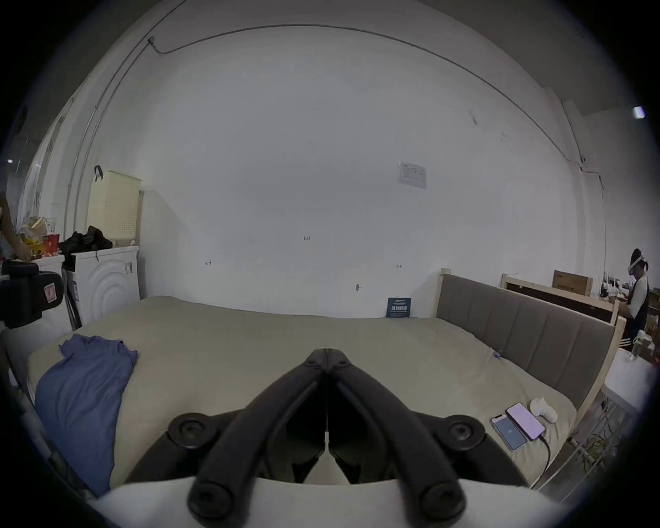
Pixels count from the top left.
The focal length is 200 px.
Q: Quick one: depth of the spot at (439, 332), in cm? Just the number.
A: 91.4
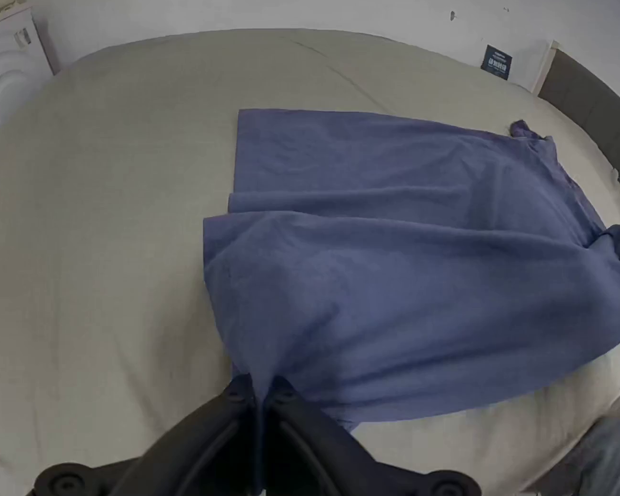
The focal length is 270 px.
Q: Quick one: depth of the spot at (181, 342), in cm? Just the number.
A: 14.3
